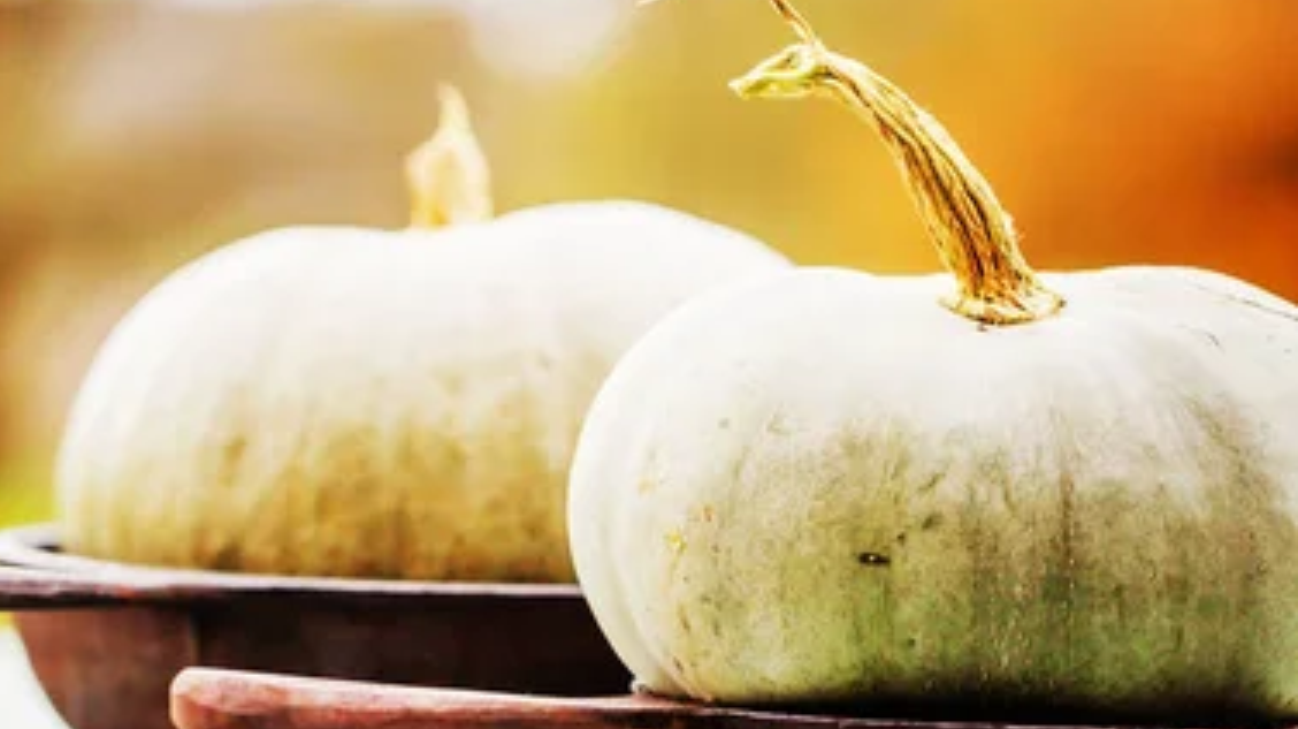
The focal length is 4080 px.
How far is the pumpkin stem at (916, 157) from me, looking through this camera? 0.954 m.
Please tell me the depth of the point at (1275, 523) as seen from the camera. 0.900 m.
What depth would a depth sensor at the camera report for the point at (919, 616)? 0.893 m.
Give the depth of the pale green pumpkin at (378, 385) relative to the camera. 1.089 m.
